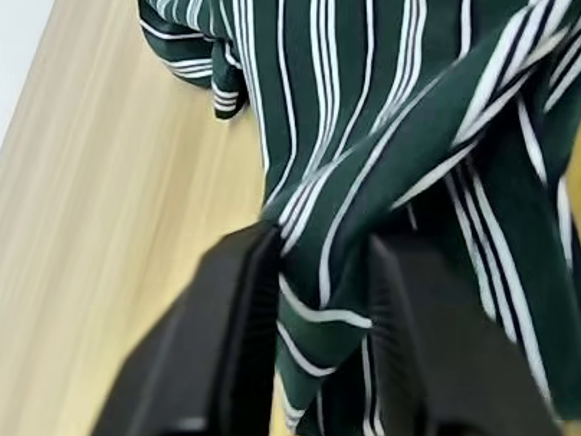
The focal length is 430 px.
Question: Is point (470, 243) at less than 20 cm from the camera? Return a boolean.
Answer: True

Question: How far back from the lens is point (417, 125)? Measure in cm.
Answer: 9.2 cm.

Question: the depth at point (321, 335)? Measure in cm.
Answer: 9.9 cm.

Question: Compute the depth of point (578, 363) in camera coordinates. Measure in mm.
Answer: 87 mm.

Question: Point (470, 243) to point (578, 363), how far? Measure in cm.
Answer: 3.1 cm.

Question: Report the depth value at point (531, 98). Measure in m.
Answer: 0.094 m.

